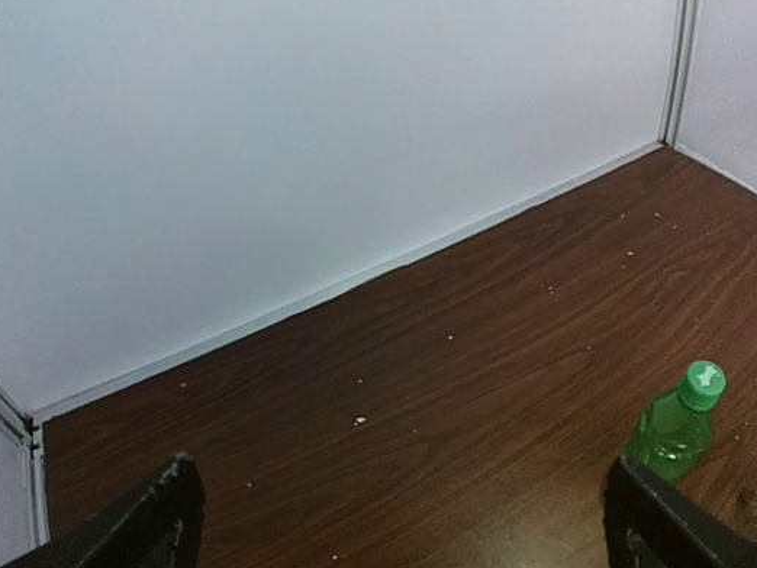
Should the operator aim the camera further left or right to push the green cap at pixel (702, 386) out of the frame sooner?
[1] left
[2] right
Answer:
1
Which side of the frame, left or right, holds the green bottle at pixel (673, 433)?
[1] right
[2] left
Answer:
1
Which direction, right or left, would a camera pan that heads away from the green cap at pixel (702, 386)?
[1] left
[2] right
Answer:
1
Which side should I shove the green bottle at pixel (673, 433) from, right or left, so it slides out of the frame across the closer side edge?
[1] left
[2] right
Answer:
1
